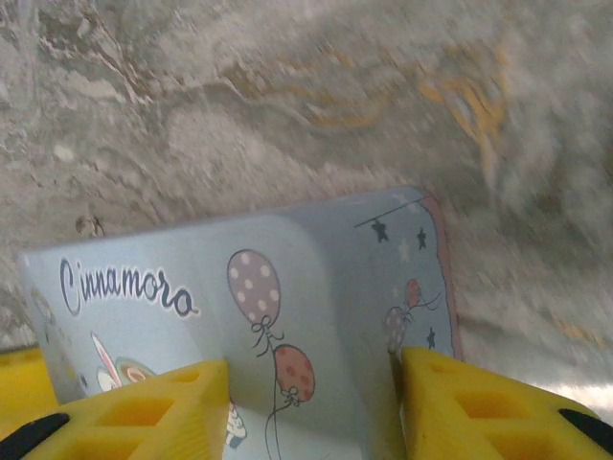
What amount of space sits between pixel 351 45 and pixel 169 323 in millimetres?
111

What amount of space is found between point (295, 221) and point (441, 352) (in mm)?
70

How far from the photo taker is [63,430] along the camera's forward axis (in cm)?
6.1

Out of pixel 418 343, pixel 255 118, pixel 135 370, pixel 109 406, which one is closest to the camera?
pixel 109 406

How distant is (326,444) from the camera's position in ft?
0.261

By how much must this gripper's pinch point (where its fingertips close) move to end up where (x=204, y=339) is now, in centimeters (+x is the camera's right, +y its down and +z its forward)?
(-2.8, -0.7, 0.4)

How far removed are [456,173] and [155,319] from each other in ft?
0.343

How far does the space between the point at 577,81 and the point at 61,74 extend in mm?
301

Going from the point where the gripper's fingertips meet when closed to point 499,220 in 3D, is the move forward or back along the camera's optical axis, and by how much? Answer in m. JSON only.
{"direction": "forward", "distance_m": 0.023}

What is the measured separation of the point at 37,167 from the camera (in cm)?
31.7

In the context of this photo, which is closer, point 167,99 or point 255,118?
point 255,118

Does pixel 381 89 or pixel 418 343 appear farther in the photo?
pixel 381 89

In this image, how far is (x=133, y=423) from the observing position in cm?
7.3

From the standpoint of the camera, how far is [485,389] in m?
0.072

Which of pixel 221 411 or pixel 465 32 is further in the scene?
pixel 465 32

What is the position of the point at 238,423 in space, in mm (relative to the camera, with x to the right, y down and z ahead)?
(-18, 49, 95)

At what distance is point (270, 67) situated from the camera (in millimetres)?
155

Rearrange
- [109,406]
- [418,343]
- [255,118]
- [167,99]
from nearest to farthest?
[109,406] → [418,343] → [255,118] → [167,99]

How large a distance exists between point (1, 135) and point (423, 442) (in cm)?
43.9

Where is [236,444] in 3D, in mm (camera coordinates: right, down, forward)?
(-19, 56, 97)

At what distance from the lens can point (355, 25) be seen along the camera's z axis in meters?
0.130

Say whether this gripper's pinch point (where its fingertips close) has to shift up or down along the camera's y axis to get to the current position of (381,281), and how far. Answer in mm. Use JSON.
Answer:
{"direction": "up", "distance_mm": 24}

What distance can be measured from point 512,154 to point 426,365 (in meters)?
0.069

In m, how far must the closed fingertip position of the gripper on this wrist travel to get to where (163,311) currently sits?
0.047

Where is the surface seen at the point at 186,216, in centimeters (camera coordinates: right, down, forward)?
(-6.8, -0.8, 20.9)

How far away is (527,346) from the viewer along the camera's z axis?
0.393 ft

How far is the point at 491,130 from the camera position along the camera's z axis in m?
0.113
